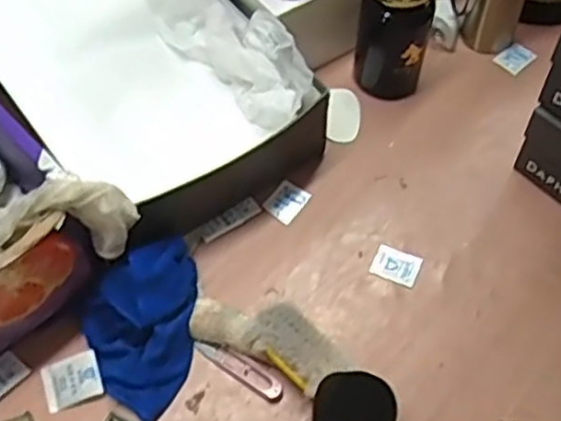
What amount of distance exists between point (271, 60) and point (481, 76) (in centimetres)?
27.0

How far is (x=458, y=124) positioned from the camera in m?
0.82

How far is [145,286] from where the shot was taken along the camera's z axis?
65.8 centimetres

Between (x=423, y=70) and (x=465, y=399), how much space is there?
1.282 feet

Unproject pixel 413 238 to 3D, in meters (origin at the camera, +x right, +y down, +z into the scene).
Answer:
(0.136, 0.028, 0.745)

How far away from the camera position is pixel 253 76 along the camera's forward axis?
0.74m

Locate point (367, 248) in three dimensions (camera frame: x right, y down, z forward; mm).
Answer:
(88, 38, 742)

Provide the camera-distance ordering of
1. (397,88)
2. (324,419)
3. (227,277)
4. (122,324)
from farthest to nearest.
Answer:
(397,88)
(227,277)
(122,324)
(324,419)

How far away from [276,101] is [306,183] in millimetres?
119

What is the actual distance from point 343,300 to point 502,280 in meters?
0.16

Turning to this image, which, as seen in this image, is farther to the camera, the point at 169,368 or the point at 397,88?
the point at 397,88

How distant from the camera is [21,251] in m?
0.58

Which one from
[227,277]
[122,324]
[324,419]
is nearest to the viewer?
[324,419]

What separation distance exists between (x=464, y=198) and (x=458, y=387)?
21.4 cm

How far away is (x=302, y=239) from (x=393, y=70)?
0.718ft

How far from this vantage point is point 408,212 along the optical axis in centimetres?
76.4

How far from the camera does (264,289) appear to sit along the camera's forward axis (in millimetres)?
713

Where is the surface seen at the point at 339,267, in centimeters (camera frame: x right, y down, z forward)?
(5.9, 5.7, 72.9)

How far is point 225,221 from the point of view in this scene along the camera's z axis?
2.468 ft

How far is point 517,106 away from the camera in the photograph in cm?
83.6

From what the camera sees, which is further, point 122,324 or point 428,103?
point 428,103

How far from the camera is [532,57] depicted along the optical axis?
88.3 cm

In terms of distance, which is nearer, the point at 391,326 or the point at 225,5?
the point at 391,326
